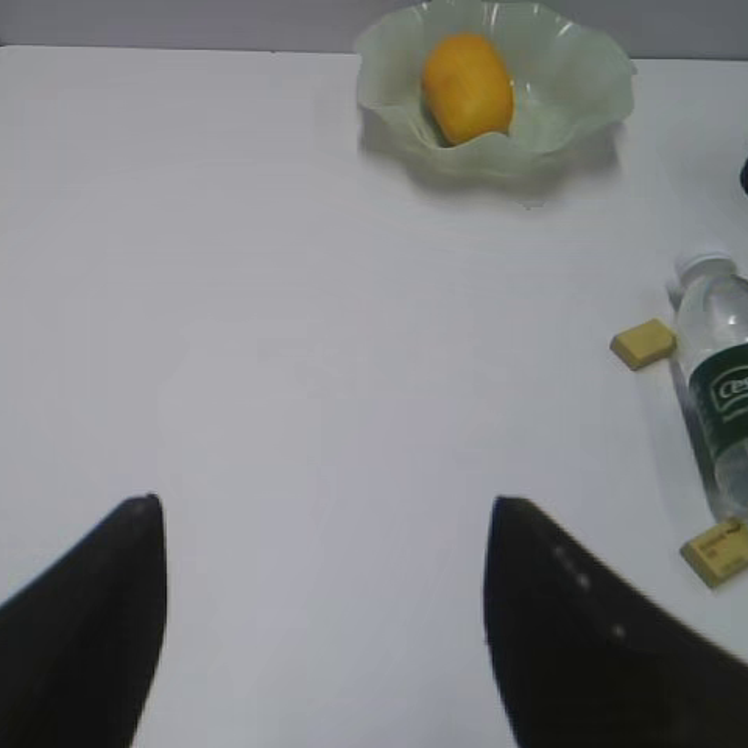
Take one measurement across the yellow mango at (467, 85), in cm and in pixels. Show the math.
True size ≈ 6.3 cm
Endpoints: (426, 97), (508, 75)
Size in pixels = √((508 - 426)² + (97 - 75)²) = 85 px
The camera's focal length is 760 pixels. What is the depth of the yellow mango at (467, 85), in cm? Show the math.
Depth = focal length · true size / size in pixels = 760 · 6.3 / 85 = 56.3 cm
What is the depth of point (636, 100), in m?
0.635
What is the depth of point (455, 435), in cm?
41.6
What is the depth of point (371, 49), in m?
0.588
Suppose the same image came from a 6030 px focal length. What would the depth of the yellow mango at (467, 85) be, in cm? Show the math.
Depth = focal length · true size / size in pixels = 6030 · 6.3 / 85 = 446.9 cm
